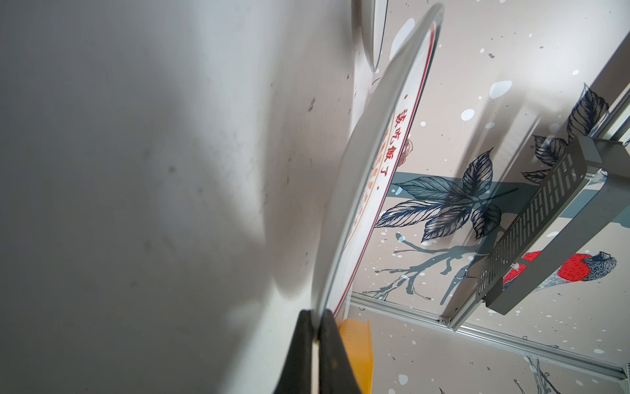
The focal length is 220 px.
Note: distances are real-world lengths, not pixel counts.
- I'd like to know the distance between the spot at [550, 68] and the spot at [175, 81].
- 22.8in
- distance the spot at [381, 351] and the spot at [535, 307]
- 21.1in
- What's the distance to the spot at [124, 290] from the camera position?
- 1.6in
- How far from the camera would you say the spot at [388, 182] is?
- 8.1in
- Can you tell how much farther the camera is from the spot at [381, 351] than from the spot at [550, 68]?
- 19.1in
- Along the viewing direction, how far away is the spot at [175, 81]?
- 1.7in
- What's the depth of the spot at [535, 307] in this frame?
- 28.8in
